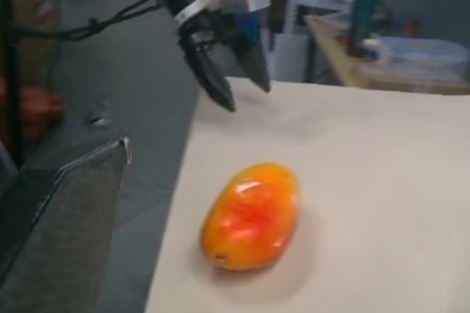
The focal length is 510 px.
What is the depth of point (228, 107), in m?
0.53
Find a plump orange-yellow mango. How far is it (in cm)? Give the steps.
Pixel: (249, 226)
Edge pixels: (216, 199), (291, 236)
Size in the image = sqrt((291 - 216)**2 + (236 - 199)**2) = 84 px
Physical size ~ 5.4 cm
Distance from the camera = focal length * physical size / size in the image = 510 * 5.4 / 84 = 32.8 cm
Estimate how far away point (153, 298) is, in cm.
31.7
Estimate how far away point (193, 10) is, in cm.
48.4
